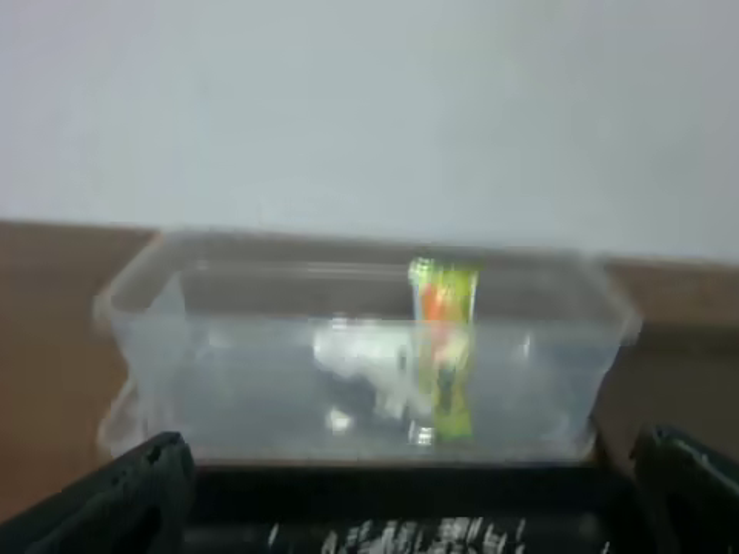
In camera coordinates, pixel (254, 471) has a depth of 27.3 cm.
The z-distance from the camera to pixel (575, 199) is 58.0 cm.
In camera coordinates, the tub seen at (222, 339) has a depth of 28.6 cm.
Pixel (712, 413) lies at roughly 36.6 cm from the camera.
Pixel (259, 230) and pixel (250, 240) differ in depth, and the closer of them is pixel (250, 240).
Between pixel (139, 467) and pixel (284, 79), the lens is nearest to pixel (139, 467).
